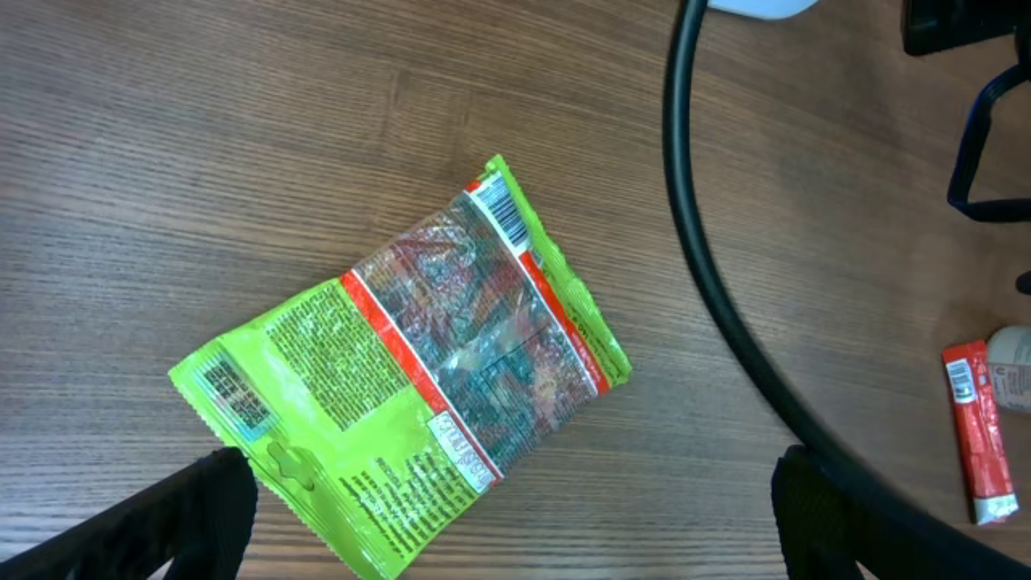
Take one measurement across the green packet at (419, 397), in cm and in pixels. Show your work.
Actual span ≈ 12.5 cm
Opposite edges: (342, 277), (481, 492)
Apparent span = √((481 − 342)² + (492 − 277)²) = 256 px
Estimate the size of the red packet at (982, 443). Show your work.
Actual span ≈ 14.3 cm
Opposite edges: (963, 345), (997, 520)
Apparent span = √((997 − 963)² + (520 − 345)²) = 178 px
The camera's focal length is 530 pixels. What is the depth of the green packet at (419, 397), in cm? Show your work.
Distance from the camera = focal length × actual span / apparent span = 530 × 12.5 / 256 = 25.9 cm
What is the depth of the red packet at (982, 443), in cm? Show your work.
Distance from the camera = focal length × actual span / apparent span = 530 × 14.3 / 178 = 42.6 cm
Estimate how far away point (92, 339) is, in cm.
21.9
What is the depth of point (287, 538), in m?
0.248
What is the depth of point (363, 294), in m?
0.238
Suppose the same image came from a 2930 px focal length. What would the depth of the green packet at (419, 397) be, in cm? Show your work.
Distance from the camera = focal length × actual span / apparent span = 2930 × 12.5 / 256 = 143.1 cm
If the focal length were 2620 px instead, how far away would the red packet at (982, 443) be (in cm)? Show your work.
Distance from the camera = focal length × actual span / apparent span = 2620 × 14.3 / 178 = 210.5 cm
